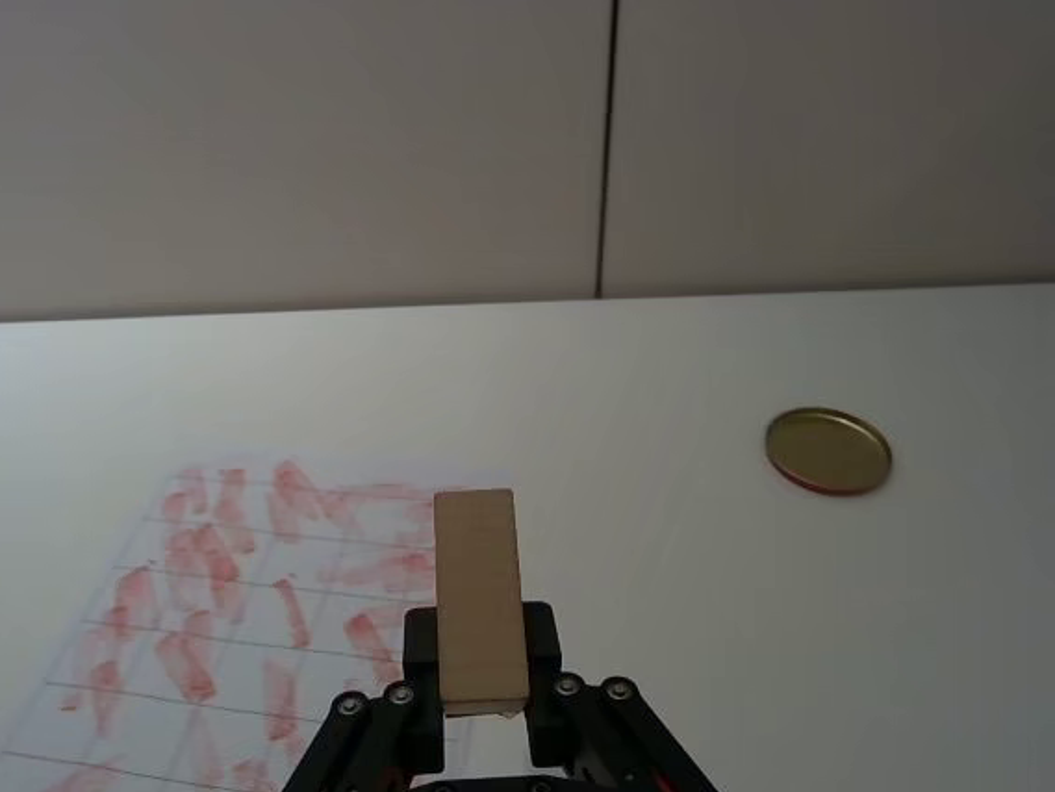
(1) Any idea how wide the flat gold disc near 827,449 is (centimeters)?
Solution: 6.4 cm.
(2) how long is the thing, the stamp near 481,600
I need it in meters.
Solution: 0.049 m.
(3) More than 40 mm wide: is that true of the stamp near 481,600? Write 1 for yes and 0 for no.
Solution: 0
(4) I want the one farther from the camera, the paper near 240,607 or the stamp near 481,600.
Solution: The paper.
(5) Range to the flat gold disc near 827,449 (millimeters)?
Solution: 397 mm.
